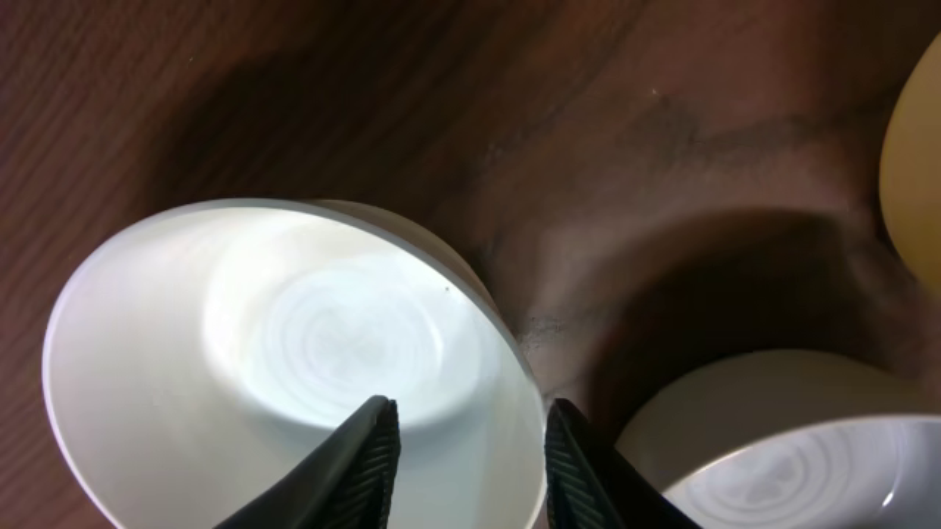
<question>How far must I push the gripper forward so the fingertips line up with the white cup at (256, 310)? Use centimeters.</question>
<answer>around 5.2 cm</answer>
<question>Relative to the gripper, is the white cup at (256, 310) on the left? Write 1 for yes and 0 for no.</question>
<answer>1</answer>
